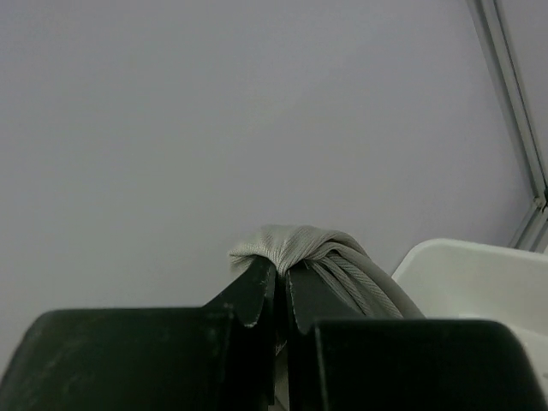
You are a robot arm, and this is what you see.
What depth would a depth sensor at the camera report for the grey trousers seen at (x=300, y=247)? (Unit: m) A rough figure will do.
In camera coordinates, the grey trousers seen at (x=300, y=247) have a depth of 0.12 meters.
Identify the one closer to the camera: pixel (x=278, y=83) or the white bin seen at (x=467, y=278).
Of the two, pixel (x=278, y=83) and the white bin seen at (x=467, y=278), the one nearest the camera is pixel (x=278, y=83).
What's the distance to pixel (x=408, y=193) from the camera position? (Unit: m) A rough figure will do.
By my estimate, pixel (x=408, y=193) is 0.48 meters from the camera.
